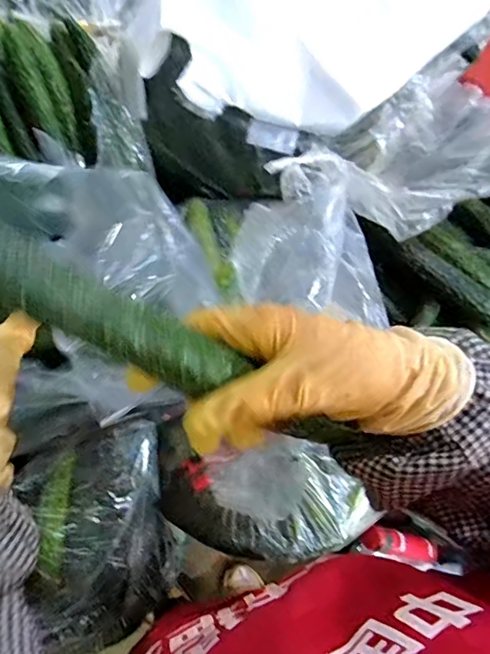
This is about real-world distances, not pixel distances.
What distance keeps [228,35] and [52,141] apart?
26.0 cm

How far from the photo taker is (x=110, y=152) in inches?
26.51

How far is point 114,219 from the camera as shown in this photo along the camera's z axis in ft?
1.194

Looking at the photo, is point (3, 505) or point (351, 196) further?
point (351, 196)

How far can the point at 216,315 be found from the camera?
0.257 m

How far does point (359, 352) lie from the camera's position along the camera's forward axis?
0.822ft

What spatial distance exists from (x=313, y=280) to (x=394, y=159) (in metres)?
0.259

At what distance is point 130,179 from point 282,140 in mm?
352

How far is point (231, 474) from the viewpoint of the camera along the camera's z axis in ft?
1.902

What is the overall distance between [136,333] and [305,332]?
8.5 cm

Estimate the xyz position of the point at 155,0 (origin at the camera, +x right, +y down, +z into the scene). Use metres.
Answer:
(-0.120, -0.399, 0.639)

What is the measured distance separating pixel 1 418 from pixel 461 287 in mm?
588

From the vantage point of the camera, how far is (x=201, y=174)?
747mm

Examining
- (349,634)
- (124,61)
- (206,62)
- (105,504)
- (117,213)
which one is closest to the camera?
(349,634)

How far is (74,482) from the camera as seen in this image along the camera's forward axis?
0.517m

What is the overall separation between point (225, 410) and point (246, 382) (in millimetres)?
18

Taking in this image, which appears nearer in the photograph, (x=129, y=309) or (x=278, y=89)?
(x=129, y=309)

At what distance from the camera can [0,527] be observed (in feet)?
0.701

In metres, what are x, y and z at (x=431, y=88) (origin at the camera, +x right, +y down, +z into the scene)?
(0.224, -0.293, 0.698)

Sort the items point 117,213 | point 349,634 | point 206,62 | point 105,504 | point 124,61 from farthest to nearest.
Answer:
point 124,61
point 206,62
point 105,504
point 117,213
point 349,634

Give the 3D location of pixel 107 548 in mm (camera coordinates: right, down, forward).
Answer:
(-162, 259, 512)

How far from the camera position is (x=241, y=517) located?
57.9 cm
